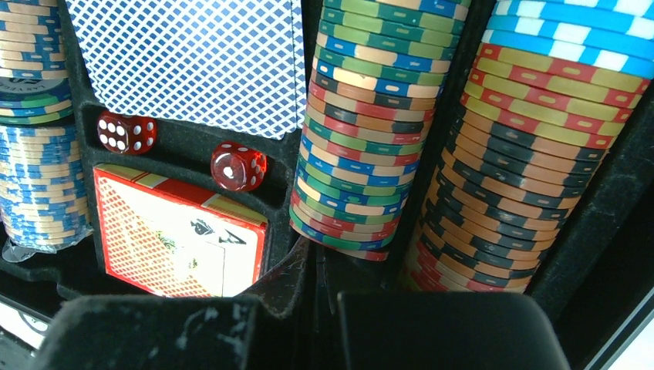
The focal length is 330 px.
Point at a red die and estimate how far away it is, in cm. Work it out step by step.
Position in the image: (239, 162)
Opposite edges: (212, 159), (263, 176)
Size in pixels = sqrt((263 - 212)^2 + (176 - 159)^2) = 54 px
True size ≈ 2.2 cm
Depth = focal length * true size / size in pixels = 330 * 2.2 / 54 = 13.4 cm
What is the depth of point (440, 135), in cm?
10.3
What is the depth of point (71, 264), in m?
0.19
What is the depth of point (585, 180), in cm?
8.4
